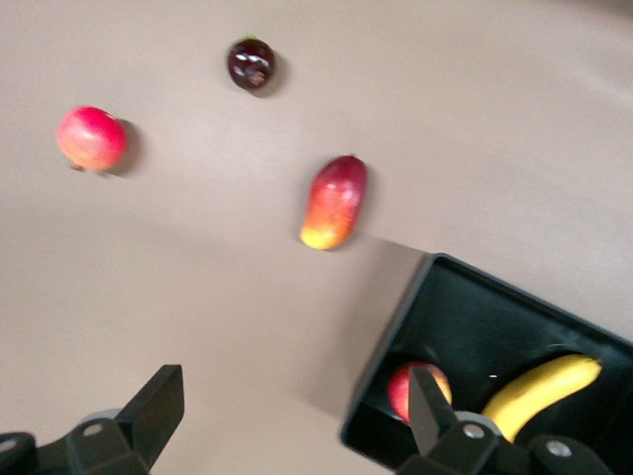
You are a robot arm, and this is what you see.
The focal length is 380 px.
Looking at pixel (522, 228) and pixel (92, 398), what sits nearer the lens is pixel (522, 228).
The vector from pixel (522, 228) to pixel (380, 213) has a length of 0.177 m.
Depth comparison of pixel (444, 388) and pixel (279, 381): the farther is pixel (279, 381).
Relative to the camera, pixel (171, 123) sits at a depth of 0.528 m.
